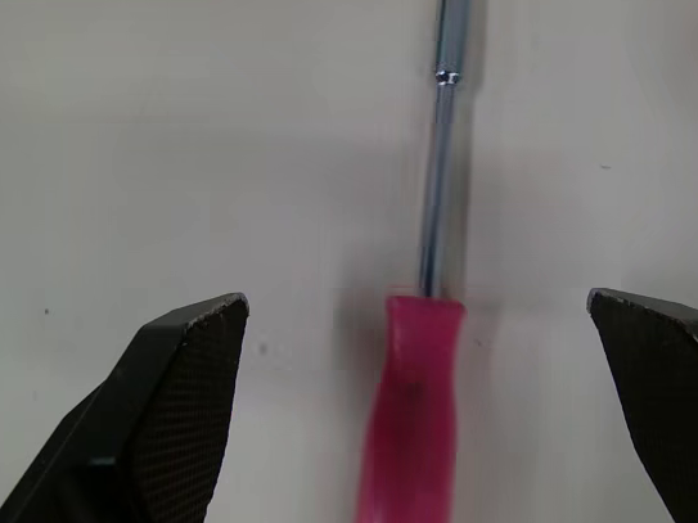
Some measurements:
Query: What's the camera depth reading for the spot at pixel [381, 461] (metres)? Reply in plain English.
Result: The distance from the camera to the spot at pixel [381, 461] is 0.109m.
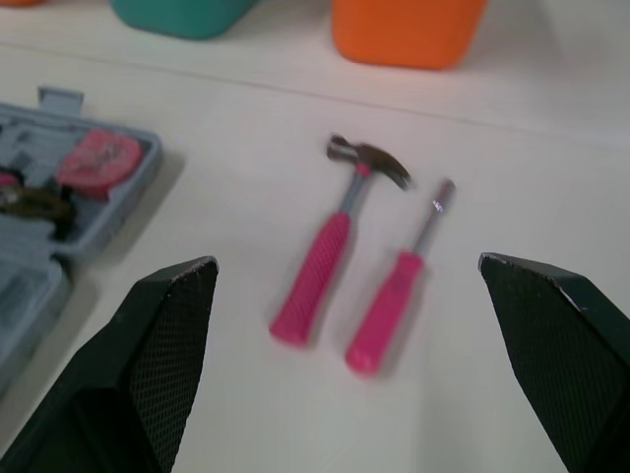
Query: What's the camera depth reading for the spot at pixel [98, 160] (metres)? Reply in plain English.
Result: The distance from the camera to the spot at pixel [98, 160] is 0.287m.
